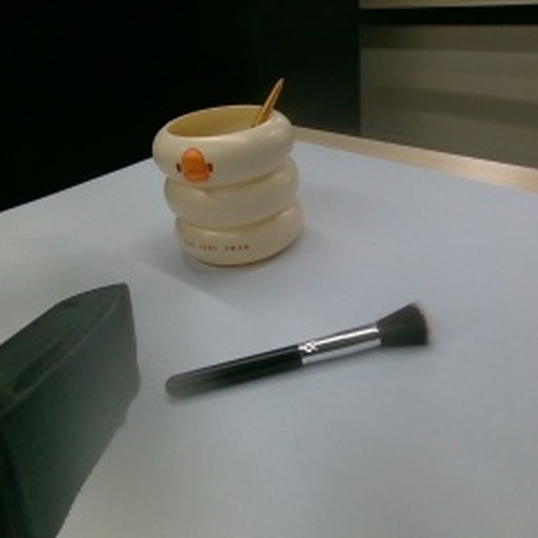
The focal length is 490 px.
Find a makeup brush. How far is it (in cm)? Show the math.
Position in the image: (400, 330)
Edges: (170, 376), (425, 322)
Apparent span = √((425 - 170)² + (376 - 322)²) = 261 px
Real span ≈ 14.2 cm
Depth = focal length × real span / apparent span = 490 × 14.2 / 261 = 26.7 cm
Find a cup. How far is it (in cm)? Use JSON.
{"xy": [225, 162], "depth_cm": 31.8}
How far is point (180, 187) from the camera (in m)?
0.342
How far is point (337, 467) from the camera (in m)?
0.216
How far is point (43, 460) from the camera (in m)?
0.063
